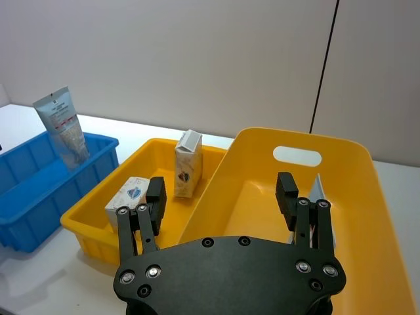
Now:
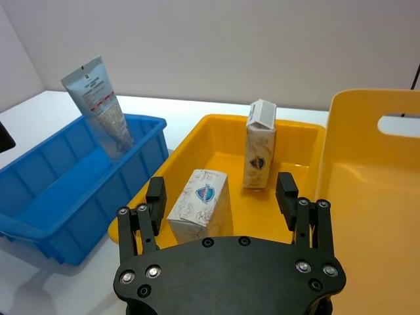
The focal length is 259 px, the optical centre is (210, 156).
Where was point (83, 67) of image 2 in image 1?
[51, 94]
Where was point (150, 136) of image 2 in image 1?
[104, 151]
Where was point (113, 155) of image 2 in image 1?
[70, 166]
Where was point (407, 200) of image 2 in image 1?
hidden
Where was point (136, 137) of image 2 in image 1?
[92, 152]
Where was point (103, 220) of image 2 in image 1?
[57, 216]
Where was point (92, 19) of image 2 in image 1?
[63, 49]
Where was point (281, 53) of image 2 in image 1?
[216, 94]
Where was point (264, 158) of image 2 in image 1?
[188, 173]
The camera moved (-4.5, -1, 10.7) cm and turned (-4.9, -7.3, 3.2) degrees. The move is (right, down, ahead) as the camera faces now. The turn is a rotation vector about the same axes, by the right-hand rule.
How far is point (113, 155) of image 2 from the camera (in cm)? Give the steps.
In image 1: (70, 166)
Lens distortion: small
With the camera's turn undone = (70, 166) rotated by (4.9, 7.3, -3.2) degrees = (110, 150)
Shift in y = 150 - 155 = -5 px, too small to triangulate
Depth by eye ~ 39.0 cm
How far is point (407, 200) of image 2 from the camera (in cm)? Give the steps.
In image 1: hidden, so can't triangulate
Depth by eye ~ 30.2 cm
